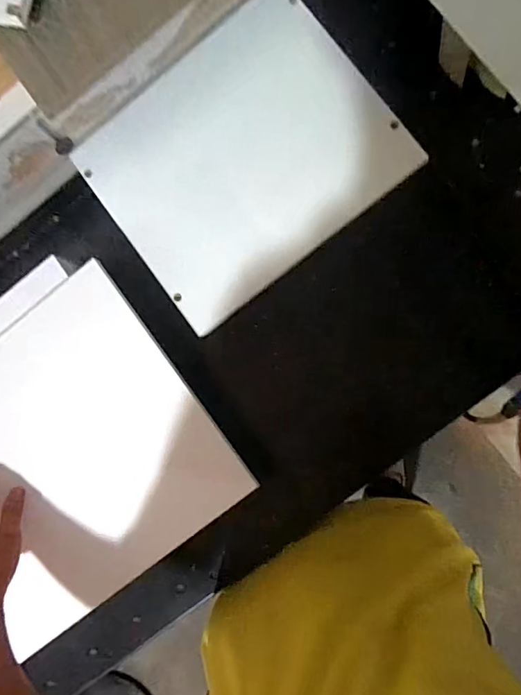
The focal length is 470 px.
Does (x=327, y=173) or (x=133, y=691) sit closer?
(x=327, y=173)

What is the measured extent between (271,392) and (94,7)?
489 mm

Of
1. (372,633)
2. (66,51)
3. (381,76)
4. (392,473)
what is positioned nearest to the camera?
(372,633)

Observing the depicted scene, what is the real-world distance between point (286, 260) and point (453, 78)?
0.29m

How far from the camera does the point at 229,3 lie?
2.008 ft

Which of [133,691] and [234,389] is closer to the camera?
[234,389]

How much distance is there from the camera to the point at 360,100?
621 mm

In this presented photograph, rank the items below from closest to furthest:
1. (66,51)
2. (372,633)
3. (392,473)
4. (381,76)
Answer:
(372,633)
(66,51)
(381,76)
(392,473)

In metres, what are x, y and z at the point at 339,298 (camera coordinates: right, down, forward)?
(0.110, -0.065, 0.650)

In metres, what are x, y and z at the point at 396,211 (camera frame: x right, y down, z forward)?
(0.180, -0.176, 0.629)

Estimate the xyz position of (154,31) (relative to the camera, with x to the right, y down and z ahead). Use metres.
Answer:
(-0.122, -0.367, 0.601)

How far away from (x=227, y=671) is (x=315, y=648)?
8.6 centimetres

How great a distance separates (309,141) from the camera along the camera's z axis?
62.9 cm

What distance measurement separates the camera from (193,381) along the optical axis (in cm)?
64.9

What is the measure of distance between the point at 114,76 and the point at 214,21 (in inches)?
5.54

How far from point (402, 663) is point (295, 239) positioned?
497 millimetres

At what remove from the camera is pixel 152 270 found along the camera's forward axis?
66.6 centimetres

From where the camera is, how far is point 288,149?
0.63 metres

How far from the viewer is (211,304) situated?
653 millimetres

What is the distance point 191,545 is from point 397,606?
341 millimetres

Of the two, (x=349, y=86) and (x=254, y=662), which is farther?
(x=349, y=86)

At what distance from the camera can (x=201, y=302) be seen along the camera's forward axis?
656 mm

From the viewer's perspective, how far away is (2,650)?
458mm
